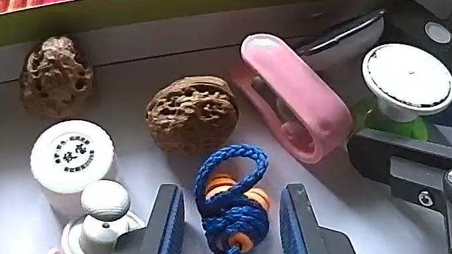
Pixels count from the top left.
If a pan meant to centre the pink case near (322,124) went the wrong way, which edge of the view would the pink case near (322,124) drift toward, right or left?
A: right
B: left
A
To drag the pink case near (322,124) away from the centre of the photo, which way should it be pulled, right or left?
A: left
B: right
B
